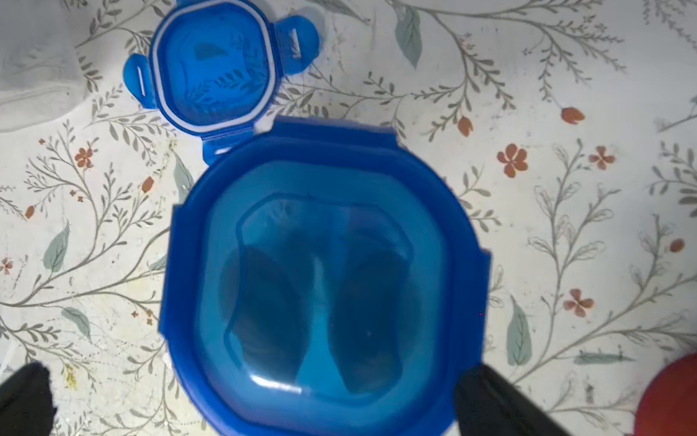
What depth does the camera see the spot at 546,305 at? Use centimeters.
Its depth is about 27.7 centimeters.

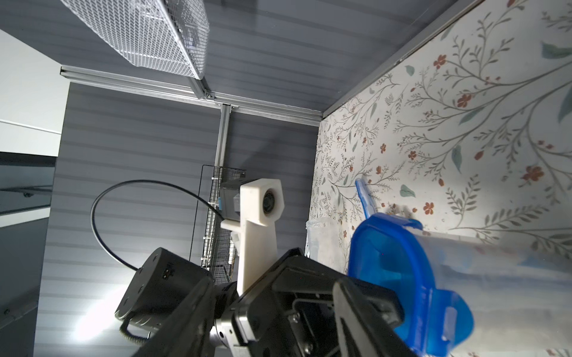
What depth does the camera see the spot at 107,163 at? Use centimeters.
Its depth is about 74.6 centimeters.

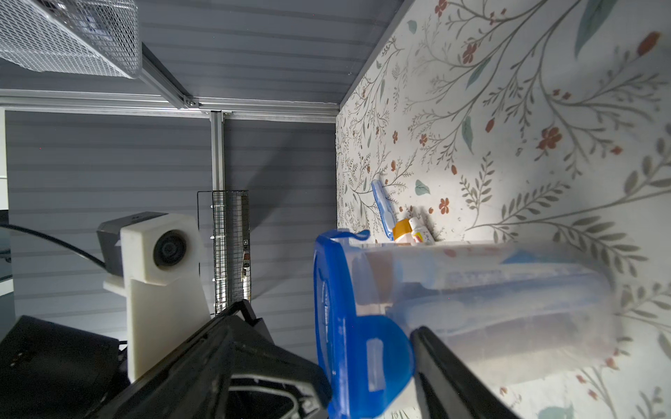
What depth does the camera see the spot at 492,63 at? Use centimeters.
Its depth is about 18.7 centimeters.

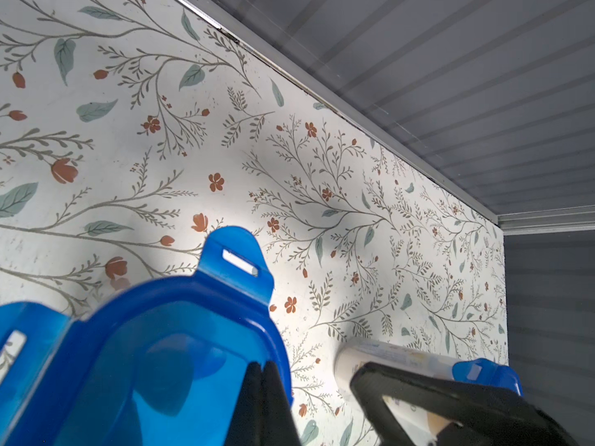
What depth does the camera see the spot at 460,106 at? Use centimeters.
Its depth is about 41.0 centimeters.

